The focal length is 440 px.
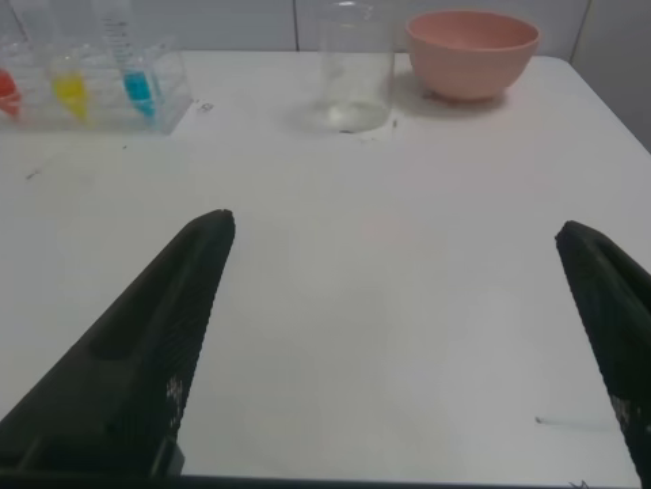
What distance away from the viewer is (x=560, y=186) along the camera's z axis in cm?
37.7

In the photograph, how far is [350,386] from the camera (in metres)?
0.24

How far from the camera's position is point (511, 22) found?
50.9cm

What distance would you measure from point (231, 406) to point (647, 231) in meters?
0.33

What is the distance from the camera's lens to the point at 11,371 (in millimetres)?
264

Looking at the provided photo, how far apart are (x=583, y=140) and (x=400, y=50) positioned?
306 millimetres

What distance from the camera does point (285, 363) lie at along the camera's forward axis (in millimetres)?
257

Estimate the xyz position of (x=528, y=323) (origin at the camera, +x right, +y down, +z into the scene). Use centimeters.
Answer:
(12.8, 5.0, 26.8)

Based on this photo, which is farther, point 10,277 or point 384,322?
point 10,277

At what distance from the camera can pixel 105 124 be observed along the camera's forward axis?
1.599 ft

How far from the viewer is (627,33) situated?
0.58 m

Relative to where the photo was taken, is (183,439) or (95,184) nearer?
(183,439)

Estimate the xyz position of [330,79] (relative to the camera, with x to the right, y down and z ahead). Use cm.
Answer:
(0.6, -16.5, 44.2)

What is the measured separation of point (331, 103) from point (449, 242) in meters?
0.21

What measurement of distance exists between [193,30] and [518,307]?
598mm

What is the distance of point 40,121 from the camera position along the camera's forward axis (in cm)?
49.2

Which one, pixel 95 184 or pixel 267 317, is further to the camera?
pixel 95 184
